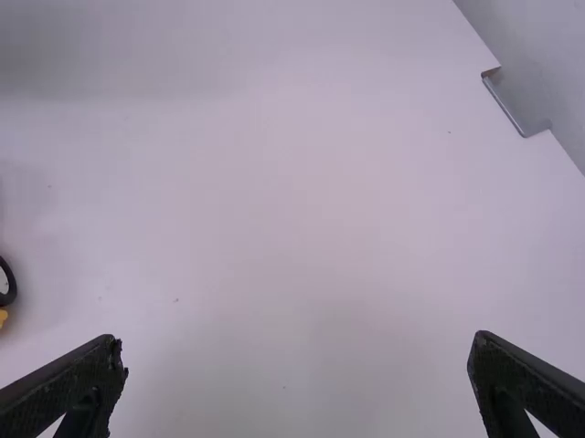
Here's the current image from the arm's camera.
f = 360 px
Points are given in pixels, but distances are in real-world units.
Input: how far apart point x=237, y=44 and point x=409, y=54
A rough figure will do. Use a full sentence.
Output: The segment joining point x=237, y=44 and point x=409, y=54 has a length of 0.14 m.
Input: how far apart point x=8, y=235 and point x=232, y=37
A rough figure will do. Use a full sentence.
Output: The segment joining point x=8, y=235 and point x=232, y=37 has a length of 0.18 m.
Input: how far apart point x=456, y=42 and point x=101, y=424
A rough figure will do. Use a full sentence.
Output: The segment joining point x=456, y=42 and point x=101, y=424 has a length of 0.35 m.
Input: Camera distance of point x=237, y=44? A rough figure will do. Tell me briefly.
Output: The distance from the camera to point x=237, y=44 is 0.25 m.
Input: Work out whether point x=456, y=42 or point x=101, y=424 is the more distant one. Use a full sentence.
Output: In terms of distance to the camera, between point x=456, y=42 and point x=101, y=424 the larger belongs to point x=456, y=42.
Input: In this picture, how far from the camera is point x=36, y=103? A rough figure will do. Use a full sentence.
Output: Seen from the camera, point x=36, y=103 lies at a depth of 0.20 m.
